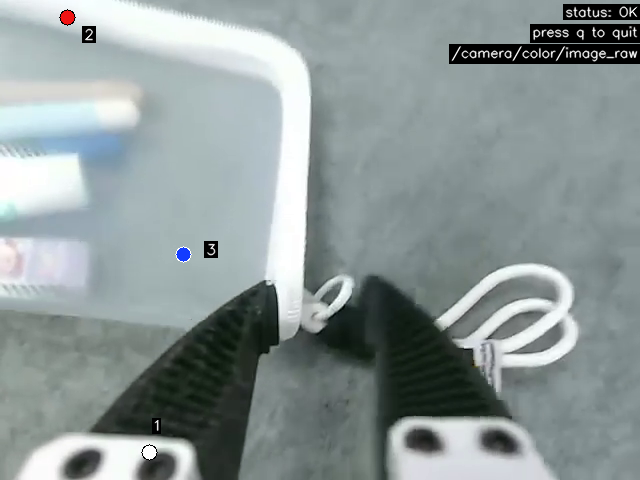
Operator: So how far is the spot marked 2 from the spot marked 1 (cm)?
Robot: Approximately 17.4 cm
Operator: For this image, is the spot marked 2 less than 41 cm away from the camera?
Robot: Yes
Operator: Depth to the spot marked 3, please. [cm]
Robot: Approximately 17.2 cm
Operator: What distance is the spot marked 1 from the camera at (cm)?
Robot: Approximately 7.4 cm
